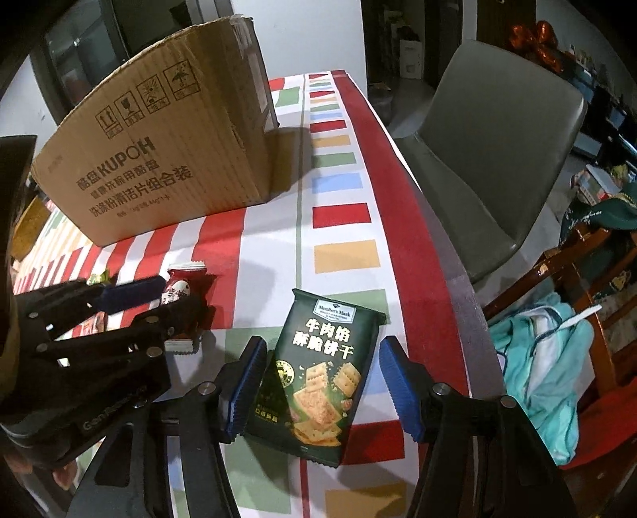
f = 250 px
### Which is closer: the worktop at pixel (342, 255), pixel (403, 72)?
worktop at pixel (342, 255)

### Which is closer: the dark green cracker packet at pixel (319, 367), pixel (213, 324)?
dark green cracker packet at pixel (319, 367)

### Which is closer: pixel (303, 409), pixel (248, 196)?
pixel (303, 409)

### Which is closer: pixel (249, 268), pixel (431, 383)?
pixel (431, 383)

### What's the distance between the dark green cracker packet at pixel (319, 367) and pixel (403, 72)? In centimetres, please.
354.9

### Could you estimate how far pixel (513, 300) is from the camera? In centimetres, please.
20.2

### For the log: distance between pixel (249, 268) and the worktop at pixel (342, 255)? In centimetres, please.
6.2

